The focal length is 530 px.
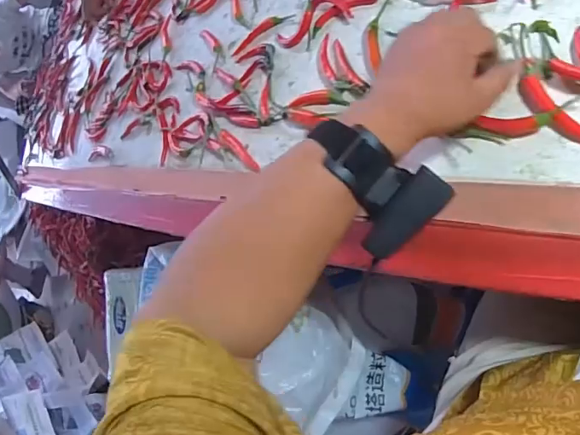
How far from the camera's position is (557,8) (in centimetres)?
35.2

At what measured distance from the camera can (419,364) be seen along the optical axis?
0.722 m

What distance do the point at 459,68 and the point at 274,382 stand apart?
0.355 m

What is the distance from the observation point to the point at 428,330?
2.429 ft

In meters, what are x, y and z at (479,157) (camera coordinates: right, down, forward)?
(0.143, -0.047, 0.379)

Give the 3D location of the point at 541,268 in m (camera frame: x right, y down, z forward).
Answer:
(0.165, 0.035, 0.318)

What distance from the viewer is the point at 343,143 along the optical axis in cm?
32.7

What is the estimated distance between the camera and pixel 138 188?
71.4 cm

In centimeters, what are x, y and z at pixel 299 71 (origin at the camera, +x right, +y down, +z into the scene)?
(0.3, -14.8, 53.3)

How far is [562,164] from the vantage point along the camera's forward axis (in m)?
0.334

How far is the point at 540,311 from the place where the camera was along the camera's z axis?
456mm

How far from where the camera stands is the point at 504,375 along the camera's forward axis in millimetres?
402

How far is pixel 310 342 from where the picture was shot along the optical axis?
1.814ft
